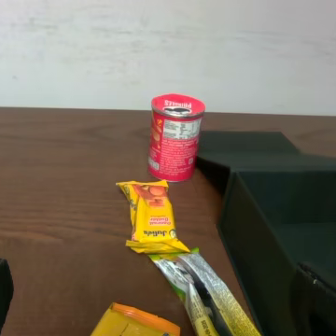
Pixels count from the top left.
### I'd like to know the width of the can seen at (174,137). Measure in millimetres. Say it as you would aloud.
Sixty-three millimetres

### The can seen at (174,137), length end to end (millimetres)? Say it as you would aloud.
One hundred eighteen millimetres

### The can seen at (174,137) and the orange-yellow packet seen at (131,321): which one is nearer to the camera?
The orange-yellow packet

